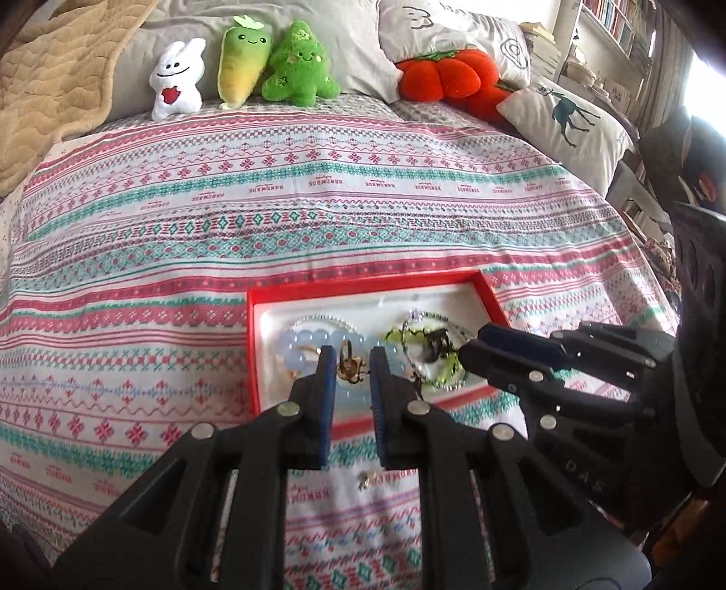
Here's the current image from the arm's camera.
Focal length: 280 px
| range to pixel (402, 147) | 15 inches |
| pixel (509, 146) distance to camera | 16 inches |
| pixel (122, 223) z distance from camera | 9 inches |
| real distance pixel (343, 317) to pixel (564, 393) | 6 inches |
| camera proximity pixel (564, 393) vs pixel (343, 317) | pixel (564, 393) |
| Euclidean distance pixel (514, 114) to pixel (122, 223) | 35 inches |
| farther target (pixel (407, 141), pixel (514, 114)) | pixel (514, 114) |
